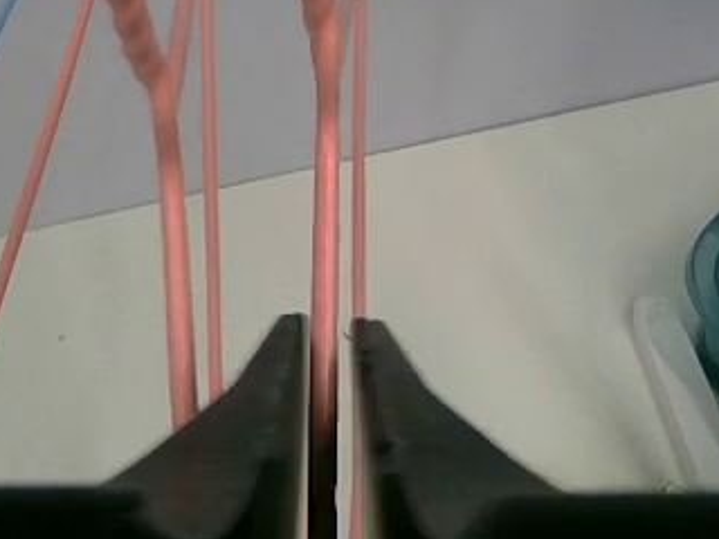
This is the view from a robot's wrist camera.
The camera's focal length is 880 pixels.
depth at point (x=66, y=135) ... 589 millimeters
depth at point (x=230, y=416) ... 101 millimeters
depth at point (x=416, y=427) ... 98 millimeters
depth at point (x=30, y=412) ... 558 millimeters
